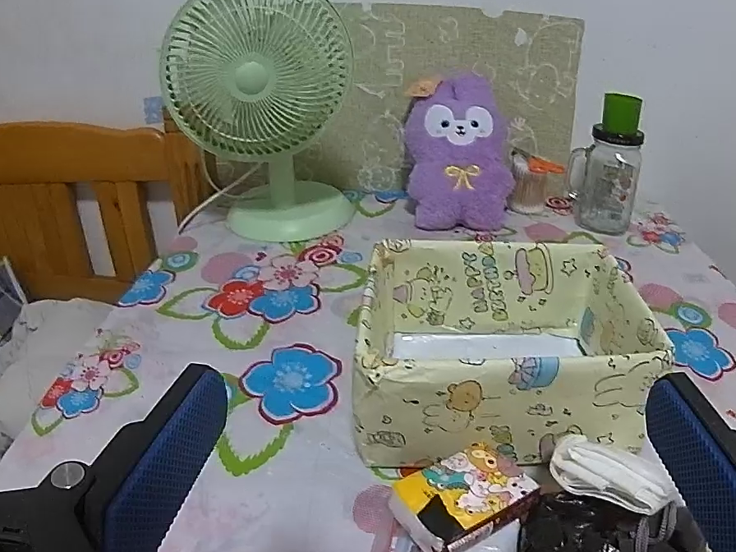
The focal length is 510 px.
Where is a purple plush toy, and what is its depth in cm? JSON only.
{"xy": [462, 181], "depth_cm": 63.9}
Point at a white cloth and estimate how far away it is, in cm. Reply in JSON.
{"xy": [636, 482], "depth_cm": 22.2}
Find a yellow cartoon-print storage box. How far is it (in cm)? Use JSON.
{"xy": [417, 408], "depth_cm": 27.4}
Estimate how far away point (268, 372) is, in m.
0.390
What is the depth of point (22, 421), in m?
0.386
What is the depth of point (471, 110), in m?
0.672
